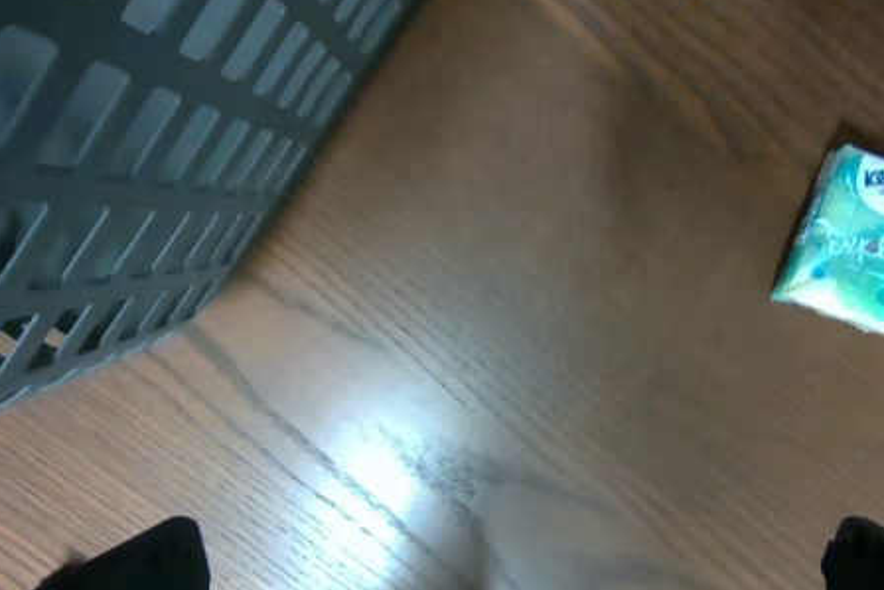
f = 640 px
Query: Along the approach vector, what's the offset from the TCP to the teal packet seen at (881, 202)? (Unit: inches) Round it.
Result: 8 inches.
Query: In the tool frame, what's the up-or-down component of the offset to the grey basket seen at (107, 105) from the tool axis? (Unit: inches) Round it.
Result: Up 2 inches.
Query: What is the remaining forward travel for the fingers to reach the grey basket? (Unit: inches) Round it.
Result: 4 inches.
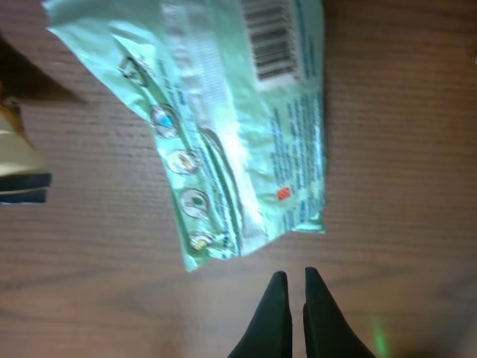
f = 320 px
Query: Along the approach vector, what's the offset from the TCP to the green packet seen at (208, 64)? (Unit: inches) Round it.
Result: 1 inch.
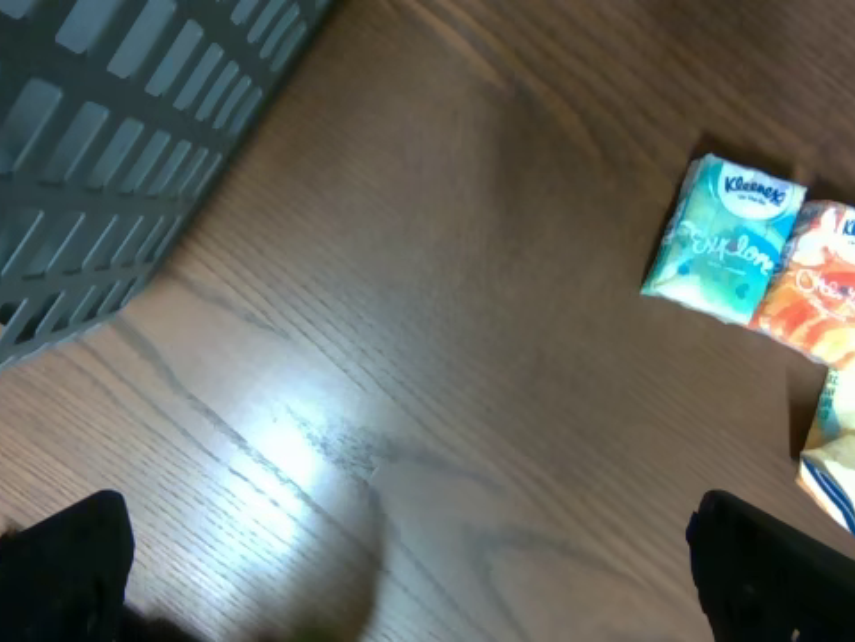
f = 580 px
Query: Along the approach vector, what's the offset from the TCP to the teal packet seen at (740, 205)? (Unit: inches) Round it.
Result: 8 inches.
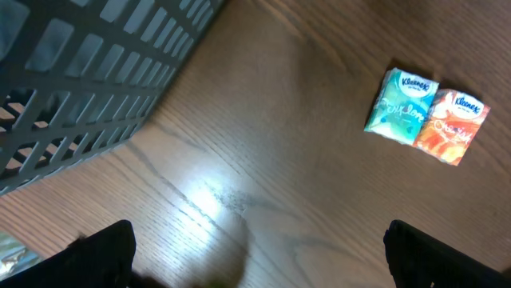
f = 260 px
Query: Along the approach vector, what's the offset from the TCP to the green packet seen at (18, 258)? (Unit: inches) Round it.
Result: 7 inches.
